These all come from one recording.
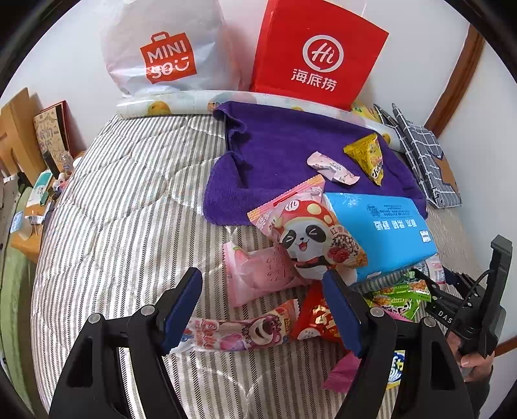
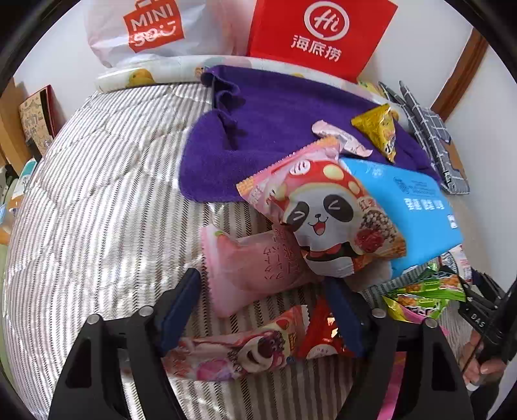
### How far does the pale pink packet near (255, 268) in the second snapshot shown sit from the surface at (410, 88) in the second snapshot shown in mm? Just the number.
731

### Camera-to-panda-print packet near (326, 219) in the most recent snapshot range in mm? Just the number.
87

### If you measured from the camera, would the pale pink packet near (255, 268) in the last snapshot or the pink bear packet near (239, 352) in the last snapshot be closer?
pink bear packet

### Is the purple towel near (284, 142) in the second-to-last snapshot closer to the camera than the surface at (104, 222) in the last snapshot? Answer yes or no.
No.

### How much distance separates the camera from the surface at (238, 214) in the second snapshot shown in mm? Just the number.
149

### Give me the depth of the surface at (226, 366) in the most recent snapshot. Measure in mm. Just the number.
77

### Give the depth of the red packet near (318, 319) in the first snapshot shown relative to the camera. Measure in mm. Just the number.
144

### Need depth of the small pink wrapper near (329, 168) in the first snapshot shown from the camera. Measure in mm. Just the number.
260

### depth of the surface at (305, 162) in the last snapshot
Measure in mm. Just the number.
98

